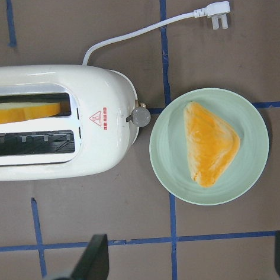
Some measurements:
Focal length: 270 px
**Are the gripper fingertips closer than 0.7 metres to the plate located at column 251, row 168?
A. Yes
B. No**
A

